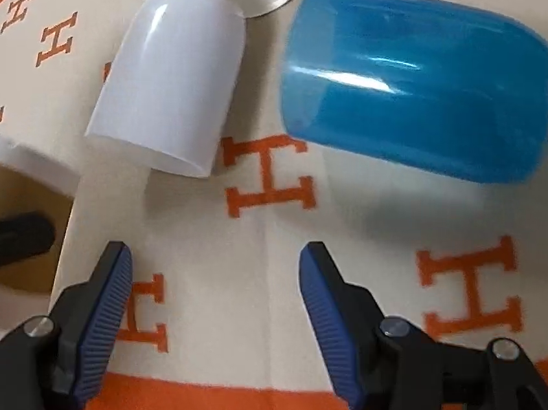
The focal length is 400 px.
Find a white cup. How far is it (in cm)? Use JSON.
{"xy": [165, 97], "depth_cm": 17.5}
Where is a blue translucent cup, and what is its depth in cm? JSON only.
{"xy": [424, 83], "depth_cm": 12.2}
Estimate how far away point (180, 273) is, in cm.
19.9
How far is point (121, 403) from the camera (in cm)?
18.7
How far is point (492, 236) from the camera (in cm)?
13.7
